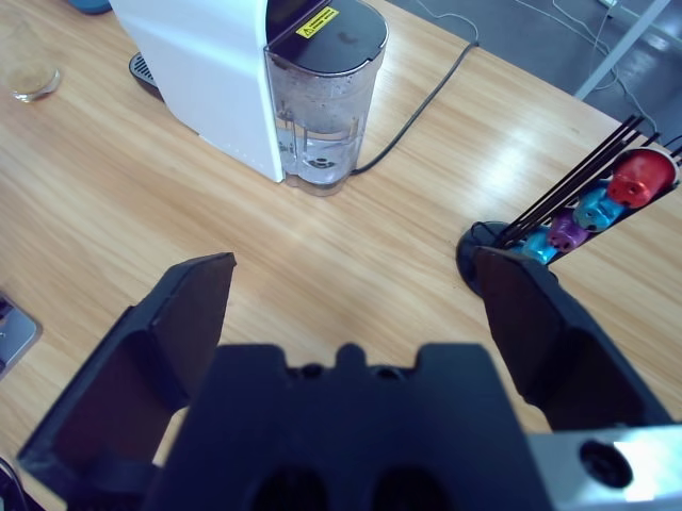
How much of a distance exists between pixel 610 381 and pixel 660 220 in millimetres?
544

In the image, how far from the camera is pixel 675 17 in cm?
225.7

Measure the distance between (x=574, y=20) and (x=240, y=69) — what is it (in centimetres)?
278.6

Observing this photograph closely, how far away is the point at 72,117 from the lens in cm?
39.7

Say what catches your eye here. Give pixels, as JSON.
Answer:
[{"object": "black cable", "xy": [420, 111]}]

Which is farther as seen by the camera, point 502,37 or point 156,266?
point 502,37

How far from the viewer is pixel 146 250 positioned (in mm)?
344

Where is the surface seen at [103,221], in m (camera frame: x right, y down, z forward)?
(-0.275, -0.054, 0.351)

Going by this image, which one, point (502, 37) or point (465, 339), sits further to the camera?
point (502, 37)

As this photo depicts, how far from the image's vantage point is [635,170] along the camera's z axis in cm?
19.0

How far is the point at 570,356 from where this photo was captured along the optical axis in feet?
0.247

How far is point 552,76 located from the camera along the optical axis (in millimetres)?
1755

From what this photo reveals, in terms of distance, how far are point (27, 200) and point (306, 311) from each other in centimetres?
34.4

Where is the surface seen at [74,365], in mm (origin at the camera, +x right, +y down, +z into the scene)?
(-262, 91, 295)

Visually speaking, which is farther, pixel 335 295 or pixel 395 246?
pixel 395 246

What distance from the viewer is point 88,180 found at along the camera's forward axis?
368 millimetres

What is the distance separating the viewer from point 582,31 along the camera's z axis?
198.1cm

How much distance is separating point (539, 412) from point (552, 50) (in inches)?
92.29
